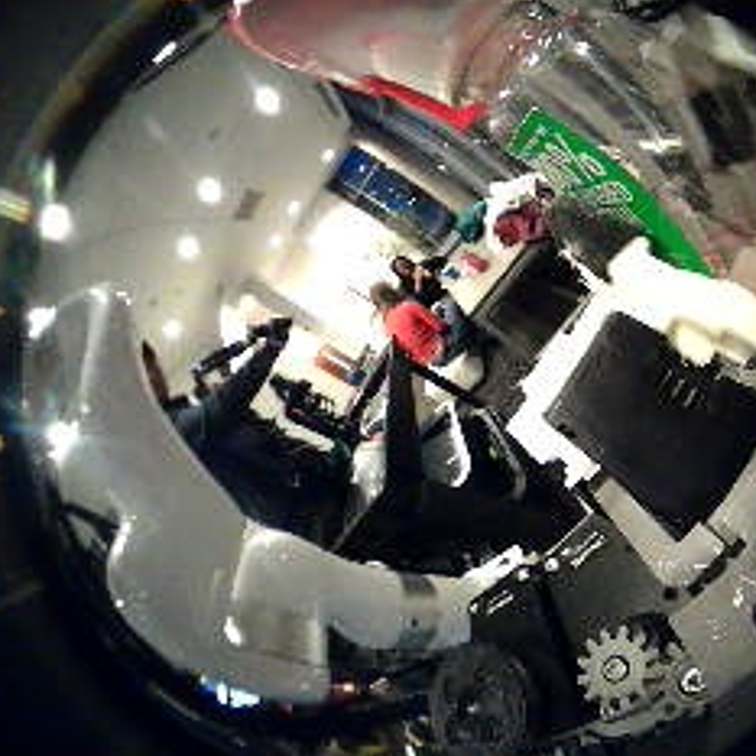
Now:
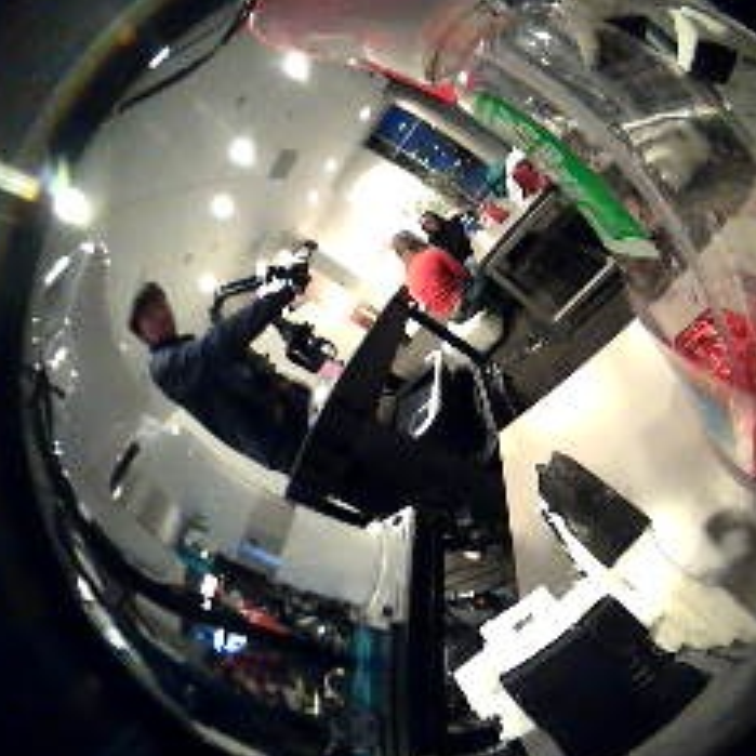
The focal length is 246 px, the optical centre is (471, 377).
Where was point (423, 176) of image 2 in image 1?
[383, 219]
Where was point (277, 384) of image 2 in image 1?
[289, 450]
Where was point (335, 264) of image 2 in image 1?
[299, 309]
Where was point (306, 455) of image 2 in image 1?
[360, 524]
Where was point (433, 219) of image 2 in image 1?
[405, 264]
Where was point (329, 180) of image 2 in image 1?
[292, 222]
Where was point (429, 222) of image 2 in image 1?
[401, 267]
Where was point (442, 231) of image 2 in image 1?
[410, 276]
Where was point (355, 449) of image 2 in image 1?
[415, 510]
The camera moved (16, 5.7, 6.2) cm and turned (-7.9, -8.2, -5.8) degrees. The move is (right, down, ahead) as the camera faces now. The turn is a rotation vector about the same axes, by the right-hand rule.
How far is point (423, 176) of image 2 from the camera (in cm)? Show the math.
Match in image 1: (383, 219)
Lens distortion: too large to triangulate
Depth ≈ 484.0 cm
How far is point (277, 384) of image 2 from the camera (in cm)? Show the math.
Match in image 1: (289, 450)
Lens distortion: too large to triangulate
Depth ≈ 69.8 cm
